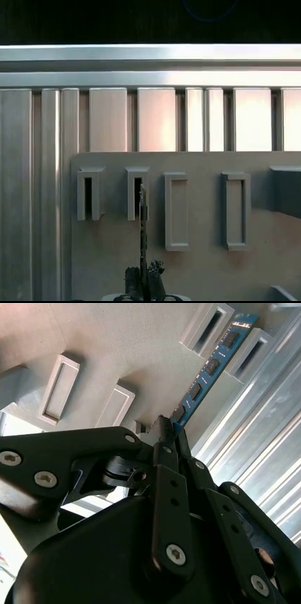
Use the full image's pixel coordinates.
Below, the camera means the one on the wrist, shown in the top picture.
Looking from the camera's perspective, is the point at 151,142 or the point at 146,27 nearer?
the point at 151,142

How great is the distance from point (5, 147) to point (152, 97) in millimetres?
127

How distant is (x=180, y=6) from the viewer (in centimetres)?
102.4

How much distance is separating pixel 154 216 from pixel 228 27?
982mm

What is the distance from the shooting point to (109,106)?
227 mm

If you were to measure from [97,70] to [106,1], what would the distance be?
906 mm

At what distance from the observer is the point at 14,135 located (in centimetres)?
21.9

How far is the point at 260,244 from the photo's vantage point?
0.758ft

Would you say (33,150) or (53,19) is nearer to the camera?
(33,150)

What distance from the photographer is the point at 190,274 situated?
0.225m

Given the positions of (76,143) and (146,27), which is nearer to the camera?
(76,143)

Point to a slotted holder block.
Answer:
(138, 194)

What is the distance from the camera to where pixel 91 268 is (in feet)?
0.713

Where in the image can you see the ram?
(142, 225)

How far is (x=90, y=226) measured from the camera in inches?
8.58

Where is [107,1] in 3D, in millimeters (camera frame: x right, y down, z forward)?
(-154, -529, 1000)

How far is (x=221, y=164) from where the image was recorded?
229 millimetres

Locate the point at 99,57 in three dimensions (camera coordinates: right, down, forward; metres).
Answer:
(-0.041, -0.075, 0.226)

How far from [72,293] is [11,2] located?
108.7cm
